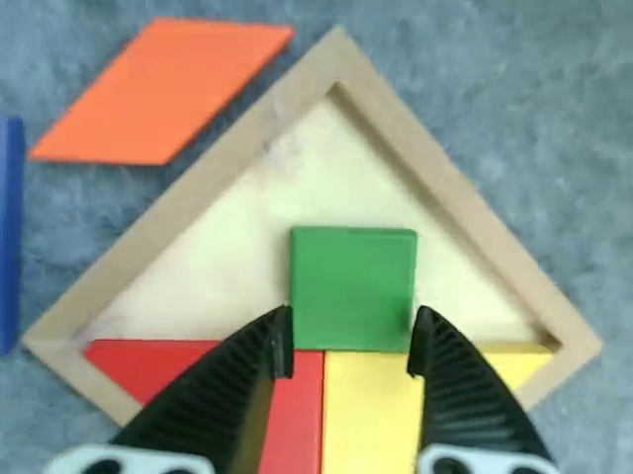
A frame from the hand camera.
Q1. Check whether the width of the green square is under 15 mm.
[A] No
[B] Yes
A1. [A] No

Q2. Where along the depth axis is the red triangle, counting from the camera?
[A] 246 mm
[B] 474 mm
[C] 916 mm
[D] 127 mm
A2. [D] 127 mm

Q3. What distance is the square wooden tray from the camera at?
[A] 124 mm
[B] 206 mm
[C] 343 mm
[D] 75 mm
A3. [A] 124 mm

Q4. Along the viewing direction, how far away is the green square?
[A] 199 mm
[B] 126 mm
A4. [B] 126 mm

